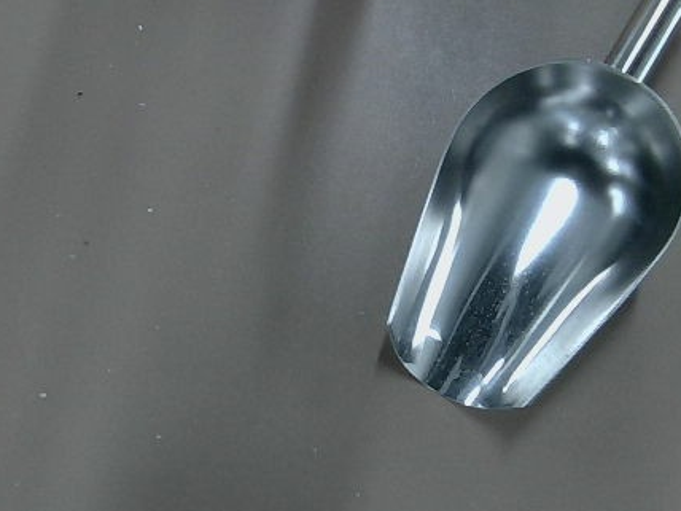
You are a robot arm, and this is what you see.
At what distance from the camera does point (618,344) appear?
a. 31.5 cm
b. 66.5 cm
a
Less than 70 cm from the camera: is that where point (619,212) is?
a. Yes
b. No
a
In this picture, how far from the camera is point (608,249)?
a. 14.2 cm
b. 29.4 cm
b
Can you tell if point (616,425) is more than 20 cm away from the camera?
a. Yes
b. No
a
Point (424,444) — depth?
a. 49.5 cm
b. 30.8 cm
b
